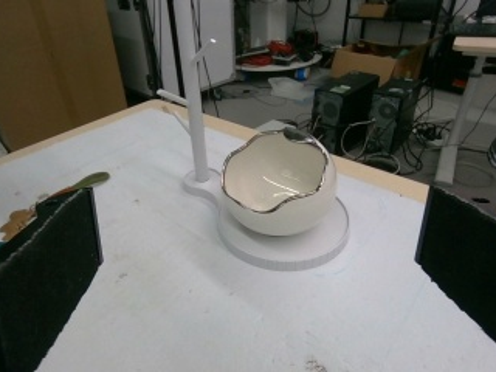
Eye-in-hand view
The bowl is approximately 127 millimeters in width.
